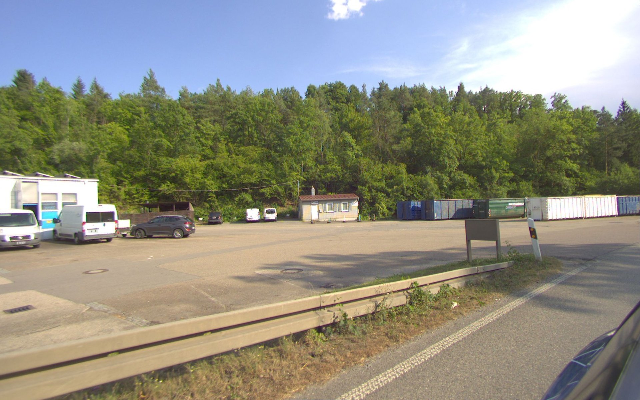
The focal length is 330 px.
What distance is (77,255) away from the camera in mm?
15363

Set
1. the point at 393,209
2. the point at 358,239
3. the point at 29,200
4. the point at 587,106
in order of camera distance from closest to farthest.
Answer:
the point at 358,239 < the point at 29,200 < the point at 393,209 < the point at 587,106

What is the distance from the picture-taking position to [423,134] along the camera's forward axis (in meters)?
62.0

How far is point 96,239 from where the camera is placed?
849 inches

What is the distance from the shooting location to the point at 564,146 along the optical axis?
56.6m

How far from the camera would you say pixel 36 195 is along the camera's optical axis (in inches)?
917

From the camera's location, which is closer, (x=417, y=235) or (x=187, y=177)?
(x=417, y=235)

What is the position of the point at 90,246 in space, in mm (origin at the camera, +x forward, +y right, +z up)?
(19084, -13019, -2799)

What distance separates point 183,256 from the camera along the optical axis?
1431 cm

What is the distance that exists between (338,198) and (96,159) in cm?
3883

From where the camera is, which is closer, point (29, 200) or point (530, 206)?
point (29, 200)

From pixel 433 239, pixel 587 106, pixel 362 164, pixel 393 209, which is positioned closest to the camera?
pixel 433 239

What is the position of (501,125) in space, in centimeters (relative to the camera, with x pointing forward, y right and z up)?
(7696, 4329, 1593)

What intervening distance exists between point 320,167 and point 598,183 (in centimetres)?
4605

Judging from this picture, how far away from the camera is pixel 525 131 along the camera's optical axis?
6056cm

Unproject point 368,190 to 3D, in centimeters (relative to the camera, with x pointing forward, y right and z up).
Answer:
(5172, 831, 83)

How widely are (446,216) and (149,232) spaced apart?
115 ft

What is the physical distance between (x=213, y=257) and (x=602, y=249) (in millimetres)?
13583

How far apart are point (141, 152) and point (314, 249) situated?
46.6 metres

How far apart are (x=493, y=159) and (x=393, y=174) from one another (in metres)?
22.4

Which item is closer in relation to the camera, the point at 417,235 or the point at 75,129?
the point at 417,235

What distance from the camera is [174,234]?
78.3 ft

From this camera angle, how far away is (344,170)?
56.3 m
